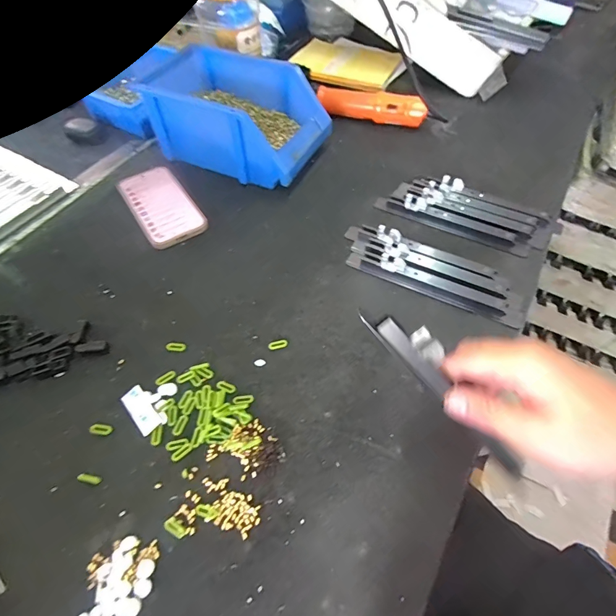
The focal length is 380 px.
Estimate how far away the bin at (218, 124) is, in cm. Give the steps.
Edge pixels: (135, 87), (332, 127)
True size across the line of sight ≈ 30.6 cm
Size in the image = √((332 − 135)² + (127 − 87)²) = 201 px
Distance = focal length × true size / size in the image = 380 × 30.6 / 201 = 57.9 cm
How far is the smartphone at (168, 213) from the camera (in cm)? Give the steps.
Edge pixels: (142, 172), (184, 241)
True size across the line of sight ≈ 11.6 cm
Size in the image = √((184 − 142)² + (241 − 172)²) = 81 px
Distance = focal length × true size / size in the image = 380 × 11.6 / 81 = 54.4 cm
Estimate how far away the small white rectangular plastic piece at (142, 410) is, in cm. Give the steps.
Edge pixels: (132, 387), (158, 426)
True size across the line of sight ≈ 4.6 cm
Size in the image = √((158 − 132)² + (426 − 387)²) = 47 px
Distance = focal length × true size / size in the image = 380 × 4.6 / 47 = 37.2 cm
